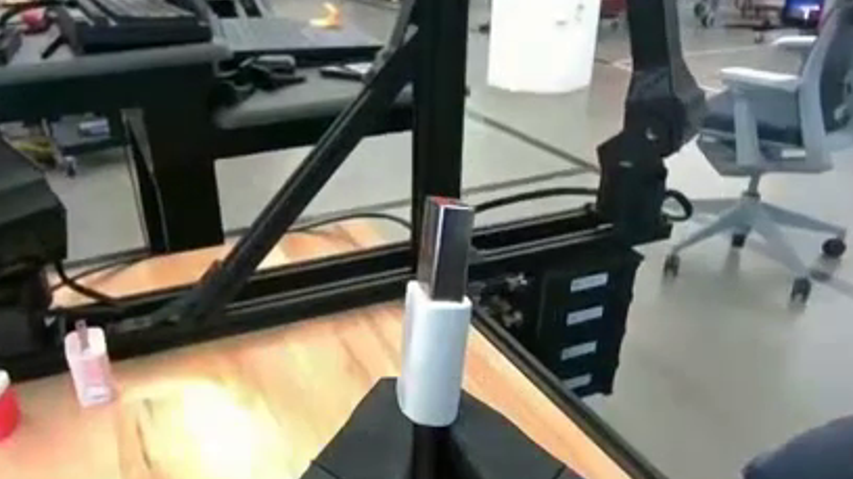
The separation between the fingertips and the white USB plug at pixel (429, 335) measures 0.9 in.
